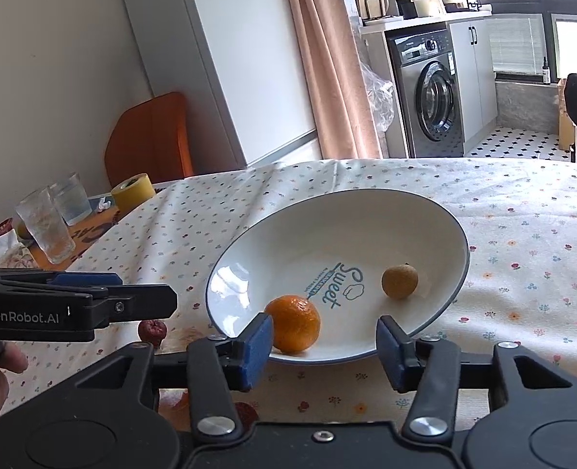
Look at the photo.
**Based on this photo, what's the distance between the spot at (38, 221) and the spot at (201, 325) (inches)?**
Around 16.8 in, point to point.

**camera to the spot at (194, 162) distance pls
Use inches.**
Somewhere near 52.7 in.

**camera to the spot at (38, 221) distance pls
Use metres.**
The depth is 0.516 m.

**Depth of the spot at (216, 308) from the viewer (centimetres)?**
Roughly 26.6 cm from the viewpoint.

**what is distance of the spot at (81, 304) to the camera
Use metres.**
Maybe 0.138 m.

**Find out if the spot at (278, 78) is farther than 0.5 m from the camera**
Yes.

